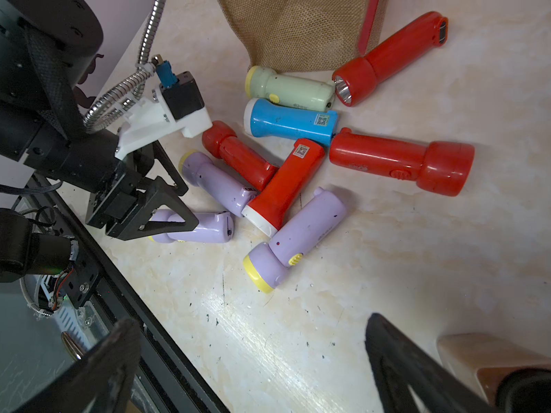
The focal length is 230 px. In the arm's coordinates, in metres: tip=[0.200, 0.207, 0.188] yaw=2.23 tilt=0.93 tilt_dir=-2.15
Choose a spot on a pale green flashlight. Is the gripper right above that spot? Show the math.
Pale green flashlight: pixel (287, 91)
Spot straight below the gripper: (320, 314)
Gap right in the image ≈ -0.011 m
Gap up in the image ≈ 0.250 m
Image right, in the arm's axes = (cos(yaw), sin(yaw)) = (cos(2.23), sin(2.23)) = (-0.612, 0.790)
Image up, in the arm's axes = (-sin(yaw), cos(yaw)) = (-0.790, -0.612)
Move = gap right × image right + gap up × image up = -0.011 × (-0.612, 0.790) + 0.250 × (-0.790, -0.612) = (-0.191, -0.162) m
Goal = tip + move = (0.200, 0.207) + (-0.191, -0.162) = (0.009, 0.045) m
Distance to move = √((-0.191)² + (-0.162)²) = 0.250 m
Lined up (within 0.02 m)? 0.250 ≥ 0.02, so no
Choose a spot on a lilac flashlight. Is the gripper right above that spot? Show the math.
Lilac flashlight: pixel (269, 260)
Spot straight below the gripper: (320, 314)
Gap right in the image ≈ -0.041 m
Gap up in the image ≈ 0.048 m
Image right, in the arm's axes = (cos(yaw), sin(yaw)) = (cos(2.23), sin(2.23)) = (-0.612, 0.790)
Image up, in the arm's axes = (-sin(yaw), cos(yaw)) = (-0.790, -0.612)
Move = gap right × image right + gap up × image up = -0.041 × (-0.612, 0.790) + 0.048 × (-0.790, -0.612) = (-0.013, -0.062) m
Goal = tip + move = (0.200, 0.207) + (-0.013, -0.062) = (0.187, 0.145) m
Distance to move = √((-0.013)² + (-0.062)²) = 0.063 m
Lined up (within 0.02 m)? 0.063 ≥ 0.02, so no
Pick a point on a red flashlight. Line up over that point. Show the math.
Red flashlight: pixel (358, 76)
Spot straight below the gripper: (320, 314)
Gap right in the image ≈ 0.073 m
Gap up in the image ≈ 0.232 m
Image right, in the arm's axes = (cos(yaw), sin(yaw)) = (cos(2.23), sin(2.23)) = (-0.612, 0.790)
Image up, in the arm's axes = (-sin(yaw), cos(yaw)) = (-0.790, -0.612)
Move = gap right × image right + gap up × image up = 0.073 × (-0.612, 0.790) + 0.232 × (-0.790, -0.612) = (-0.228, -0.084) m
Goal = tip + move = (0.200, 0.207) + (-0.228, -0.084) = (-0.028, 0.123) m
Distance to move = √((-0.228)² + (-0.084)²) = 0.243 m
Lined up before moving (within 0.02 m)? 0.243 ≥ 0.02, so no
